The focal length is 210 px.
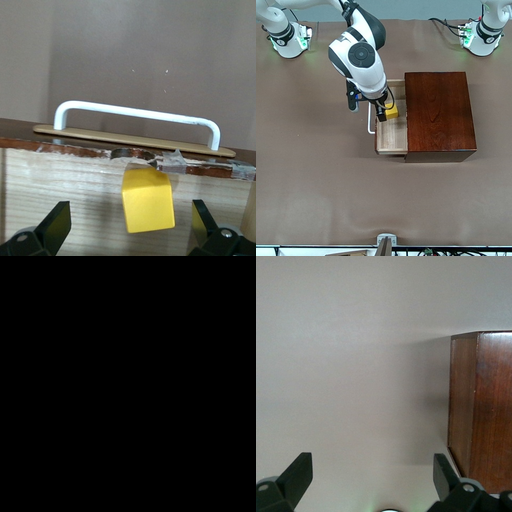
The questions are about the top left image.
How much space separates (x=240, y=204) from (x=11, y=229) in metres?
0.287

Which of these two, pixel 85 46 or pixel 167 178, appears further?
pixel 85 46

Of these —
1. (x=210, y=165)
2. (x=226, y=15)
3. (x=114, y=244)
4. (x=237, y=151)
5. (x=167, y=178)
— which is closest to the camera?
(x=210, y=165)

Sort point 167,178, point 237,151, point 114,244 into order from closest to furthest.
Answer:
point 167,178
point 237,151
point 114,244

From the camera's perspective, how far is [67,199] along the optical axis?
0.256 meters

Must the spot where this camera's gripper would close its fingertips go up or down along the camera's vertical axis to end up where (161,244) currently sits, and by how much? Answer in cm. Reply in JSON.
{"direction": "down", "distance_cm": 9.1}

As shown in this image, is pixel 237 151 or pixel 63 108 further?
pixel 237 151

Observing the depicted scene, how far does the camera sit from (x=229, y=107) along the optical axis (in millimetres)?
344

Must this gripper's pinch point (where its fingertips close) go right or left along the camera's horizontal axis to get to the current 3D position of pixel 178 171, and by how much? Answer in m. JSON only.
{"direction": "right", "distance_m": 0.040}

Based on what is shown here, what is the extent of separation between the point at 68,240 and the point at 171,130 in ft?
0.737

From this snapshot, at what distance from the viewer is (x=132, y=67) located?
335mm

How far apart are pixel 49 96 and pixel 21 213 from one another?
181mm

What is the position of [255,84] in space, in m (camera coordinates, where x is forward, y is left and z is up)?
(0.332, -0.217, 0.075)

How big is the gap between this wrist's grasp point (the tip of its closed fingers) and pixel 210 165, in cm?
7.4

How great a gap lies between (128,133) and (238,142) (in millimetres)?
200

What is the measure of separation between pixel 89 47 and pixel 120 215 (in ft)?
0.830

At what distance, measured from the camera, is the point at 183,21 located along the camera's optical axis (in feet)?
1.038

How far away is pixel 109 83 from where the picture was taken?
0.343 m

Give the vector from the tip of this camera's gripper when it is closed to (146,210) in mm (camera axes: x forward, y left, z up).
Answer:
(35, -15, -19)

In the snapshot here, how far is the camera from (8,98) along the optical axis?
355 mm

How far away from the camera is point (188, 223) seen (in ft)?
0.837

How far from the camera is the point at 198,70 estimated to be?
13.06 inches

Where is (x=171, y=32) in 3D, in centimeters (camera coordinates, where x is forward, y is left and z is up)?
(32.1, -6.9, 15.1)

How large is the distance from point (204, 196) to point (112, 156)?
0.143 metres

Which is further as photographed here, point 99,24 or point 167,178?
point 99,24

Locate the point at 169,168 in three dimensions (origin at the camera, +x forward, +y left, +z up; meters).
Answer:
(0.172, -0.035, -0.034)

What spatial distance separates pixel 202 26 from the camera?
317 millimetres
